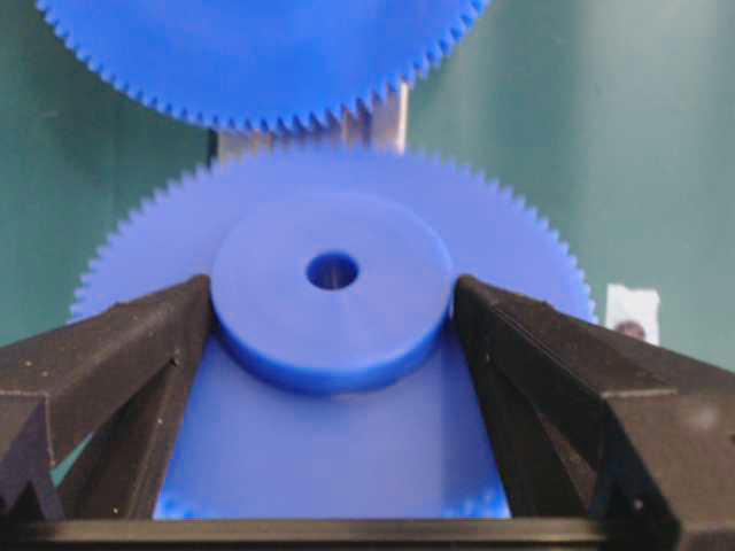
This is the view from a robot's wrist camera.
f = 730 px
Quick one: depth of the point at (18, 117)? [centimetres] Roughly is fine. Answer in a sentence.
The estimated depth of the point at (18, 117) from the camera is 24 cm.
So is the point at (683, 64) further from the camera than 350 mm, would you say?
no
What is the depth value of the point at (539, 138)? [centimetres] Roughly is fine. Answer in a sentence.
Seen from the camera, the point at (539, 138) lies at a depth of 24 cm.
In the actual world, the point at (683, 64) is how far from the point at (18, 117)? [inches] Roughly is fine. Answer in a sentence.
A straight line from the point at (683, 64) to the point at (18, 117) would be 9 in long.
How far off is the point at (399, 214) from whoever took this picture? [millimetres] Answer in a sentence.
Looking through the camera, the point at (399, 214) is about 167 mm away.
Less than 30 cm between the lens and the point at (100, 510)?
yes
